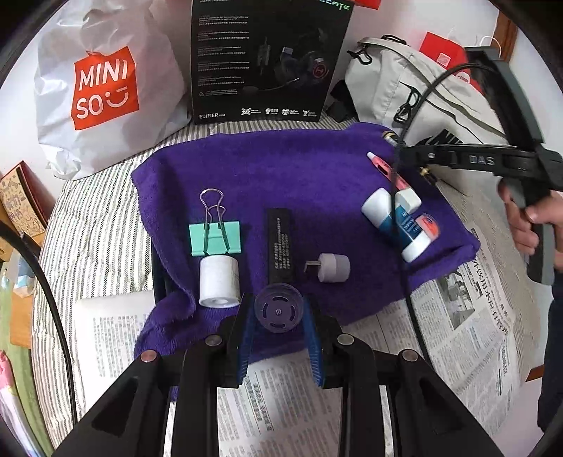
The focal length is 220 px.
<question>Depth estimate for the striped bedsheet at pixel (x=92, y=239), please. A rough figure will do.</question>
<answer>7 in</answer>
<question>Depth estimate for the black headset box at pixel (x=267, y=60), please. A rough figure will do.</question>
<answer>8 in</answer>
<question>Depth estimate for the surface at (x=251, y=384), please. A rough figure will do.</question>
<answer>5 in</answer>
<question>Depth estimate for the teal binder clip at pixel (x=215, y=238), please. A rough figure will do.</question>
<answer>7 in</answer>
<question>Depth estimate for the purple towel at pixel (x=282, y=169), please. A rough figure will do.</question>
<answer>9 in</answer>
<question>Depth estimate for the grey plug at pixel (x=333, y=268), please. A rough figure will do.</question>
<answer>6 in</answer>
